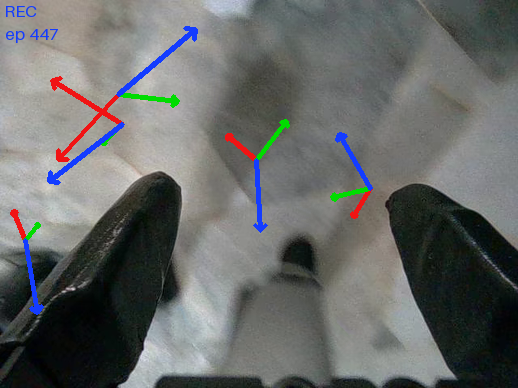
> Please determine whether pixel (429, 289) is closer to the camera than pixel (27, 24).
yes
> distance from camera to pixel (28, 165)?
69.6 cm
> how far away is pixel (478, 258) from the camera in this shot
6.4 cm
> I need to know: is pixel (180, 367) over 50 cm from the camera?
yes
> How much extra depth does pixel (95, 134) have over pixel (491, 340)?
60.7 cm
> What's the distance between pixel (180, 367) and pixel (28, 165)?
53.6 cm
